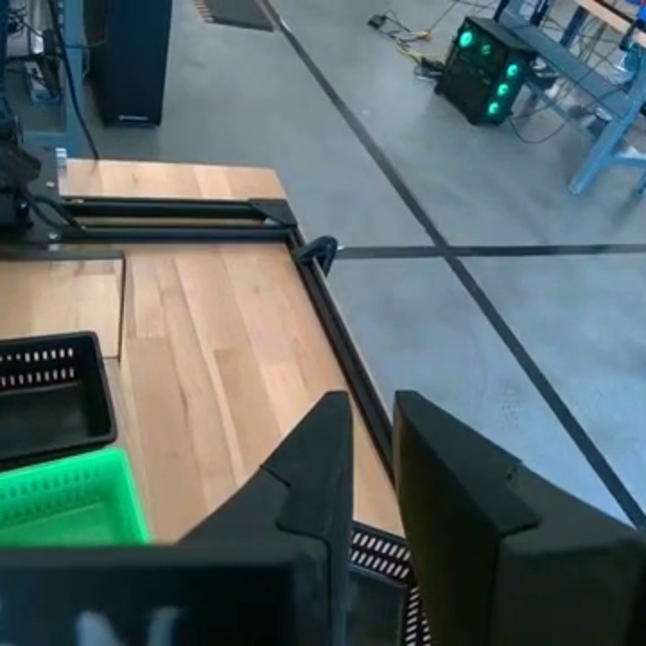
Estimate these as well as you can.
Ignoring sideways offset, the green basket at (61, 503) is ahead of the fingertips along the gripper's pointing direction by 27 cm.
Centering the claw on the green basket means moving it 21 cm to the left and 23 cm down.
